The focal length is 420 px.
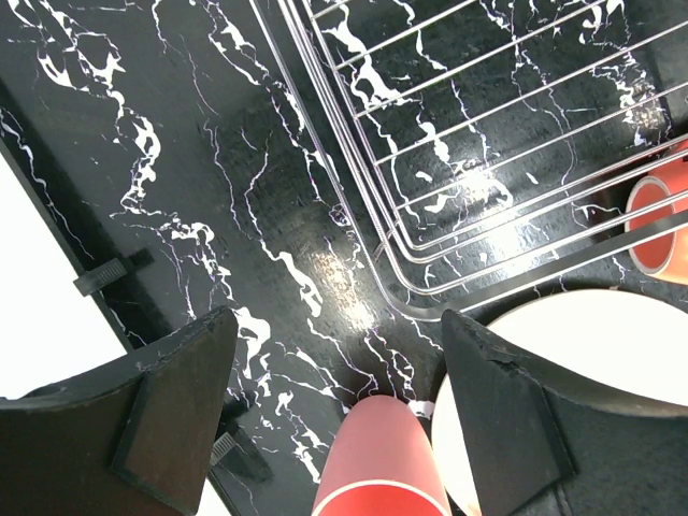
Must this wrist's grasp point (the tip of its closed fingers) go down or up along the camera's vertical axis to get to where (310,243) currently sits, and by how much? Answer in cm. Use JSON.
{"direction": "up", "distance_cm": 3.2}

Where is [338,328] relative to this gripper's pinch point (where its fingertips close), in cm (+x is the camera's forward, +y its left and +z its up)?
(15.5, 0.4, -2.9)

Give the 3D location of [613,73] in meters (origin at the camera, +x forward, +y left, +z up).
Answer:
(0.253, -0.164, 0.115)

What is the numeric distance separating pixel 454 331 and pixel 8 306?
0.934 feet

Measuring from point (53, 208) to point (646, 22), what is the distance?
0.409m

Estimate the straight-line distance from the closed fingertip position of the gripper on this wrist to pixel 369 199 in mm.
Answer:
148

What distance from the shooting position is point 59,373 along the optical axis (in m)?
0.274

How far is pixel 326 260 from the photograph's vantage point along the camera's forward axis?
29.4 centimetres

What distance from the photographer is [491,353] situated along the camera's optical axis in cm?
10.2

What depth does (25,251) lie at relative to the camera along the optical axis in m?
0.275

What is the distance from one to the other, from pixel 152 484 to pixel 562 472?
7.7 centimetres

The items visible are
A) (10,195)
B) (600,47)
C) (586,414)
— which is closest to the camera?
(586,414)

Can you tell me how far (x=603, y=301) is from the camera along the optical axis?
0.896 feet

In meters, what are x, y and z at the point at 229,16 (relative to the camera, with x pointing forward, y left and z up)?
(0.264, 0.074, 0.156)

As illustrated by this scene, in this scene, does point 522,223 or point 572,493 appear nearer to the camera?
point 572,493

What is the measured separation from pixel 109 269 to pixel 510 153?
27.7 centimetres

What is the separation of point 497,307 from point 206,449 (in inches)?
8.96

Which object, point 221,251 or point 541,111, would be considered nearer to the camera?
point 541,111

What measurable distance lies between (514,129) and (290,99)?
0.145 metres

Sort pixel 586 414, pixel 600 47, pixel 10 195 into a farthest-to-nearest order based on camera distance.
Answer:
pixel 10 195, pixel 600 47, pixel 586 414

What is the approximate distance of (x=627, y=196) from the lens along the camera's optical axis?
0.879ft

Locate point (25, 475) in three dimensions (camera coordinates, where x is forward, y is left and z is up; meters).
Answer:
(0.054, 0.042, -0.028)

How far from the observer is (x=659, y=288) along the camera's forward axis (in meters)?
0.279

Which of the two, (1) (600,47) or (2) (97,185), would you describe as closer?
(1) (600,47)

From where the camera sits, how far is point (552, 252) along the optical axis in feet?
0.917

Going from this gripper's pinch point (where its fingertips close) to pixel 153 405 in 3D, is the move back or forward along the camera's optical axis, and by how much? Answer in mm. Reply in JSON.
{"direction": "back", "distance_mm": 67}

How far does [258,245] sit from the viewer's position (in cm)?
29.6
